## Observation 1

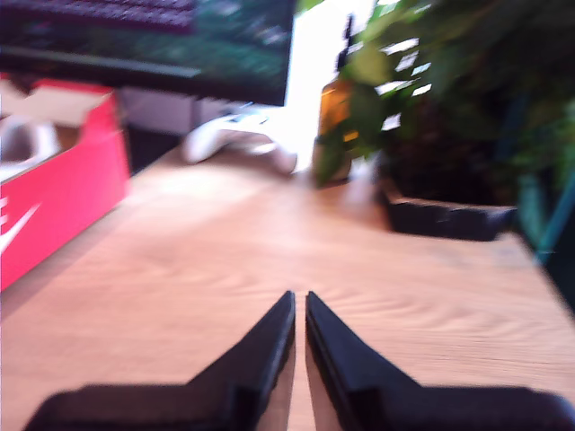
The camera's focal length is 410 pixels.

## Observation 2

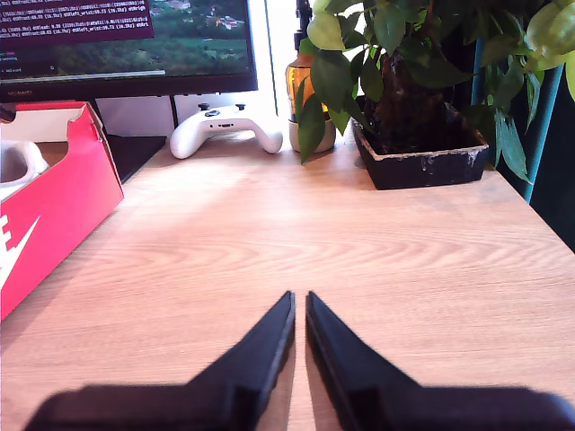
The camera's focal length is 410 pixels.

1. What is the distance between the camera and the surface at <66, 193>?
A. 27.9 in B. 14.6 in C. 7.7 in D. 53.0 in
B
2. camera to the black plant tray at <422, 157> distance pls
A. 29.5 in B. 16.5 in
B
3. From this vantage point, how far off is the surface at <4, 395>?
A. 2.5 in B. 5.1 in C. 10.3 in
C
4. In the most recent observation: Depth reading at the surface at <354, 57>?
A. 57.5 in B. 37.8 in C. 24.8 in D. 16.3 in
D
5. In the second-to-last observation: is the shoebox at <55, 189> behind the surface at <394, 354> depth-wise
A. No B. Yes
B
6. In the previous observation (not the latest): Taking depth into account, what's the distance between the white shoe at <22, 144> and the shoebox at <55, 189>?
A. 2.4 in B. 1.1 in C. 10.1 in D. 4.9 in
A
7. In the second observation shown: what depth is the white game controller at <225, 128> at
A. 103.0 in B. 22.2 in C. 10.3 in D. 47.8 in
B
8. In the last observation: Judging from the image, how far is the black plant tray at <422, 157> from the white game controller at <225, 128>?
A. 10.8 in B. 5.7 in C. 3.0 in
A
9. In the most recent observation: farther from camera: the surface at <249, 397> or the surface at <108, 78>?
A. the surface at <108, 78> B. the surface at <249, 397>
A
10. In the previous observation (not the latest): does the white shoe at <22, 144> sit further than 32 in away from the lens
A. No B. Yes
A
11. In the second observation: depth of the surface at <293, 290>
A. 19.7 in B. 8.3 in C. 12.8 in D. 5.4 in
C
